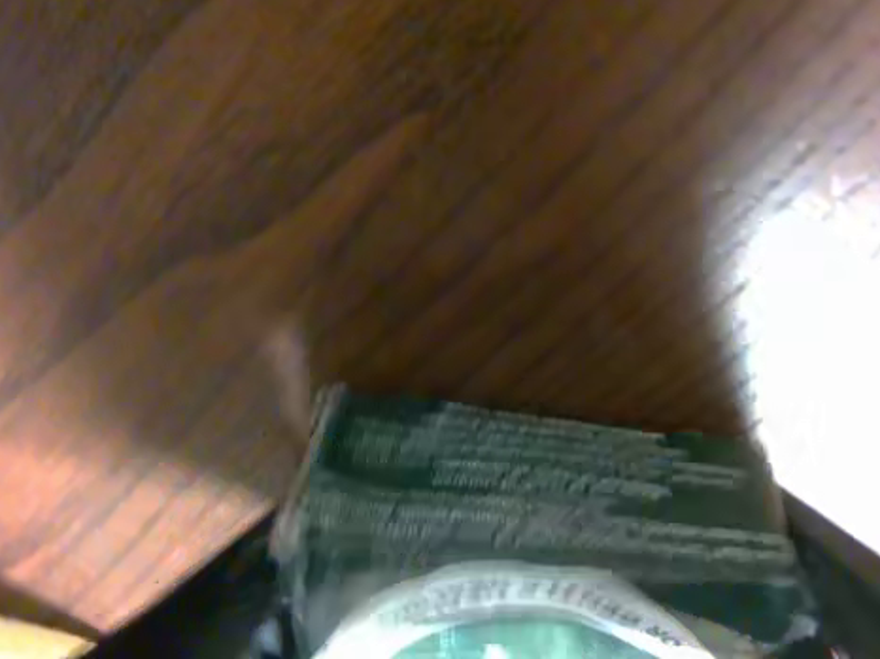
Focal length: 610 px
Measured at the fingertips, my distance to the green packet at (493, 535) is 3.1 centimeters.
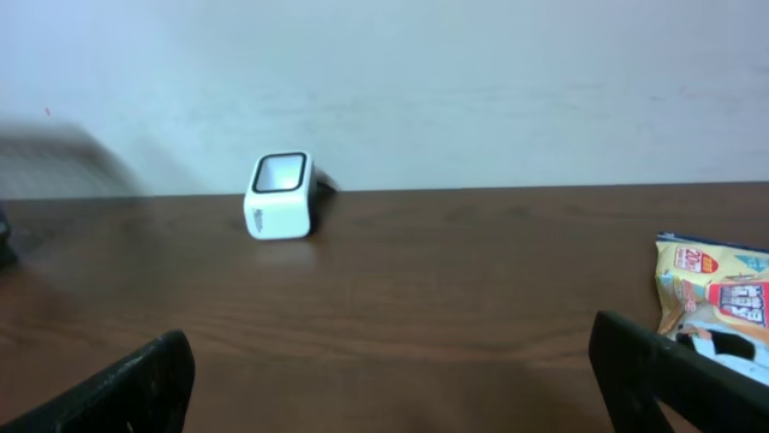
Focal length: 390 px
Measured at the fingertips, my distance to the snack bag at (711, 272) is 41.5 centimeters.
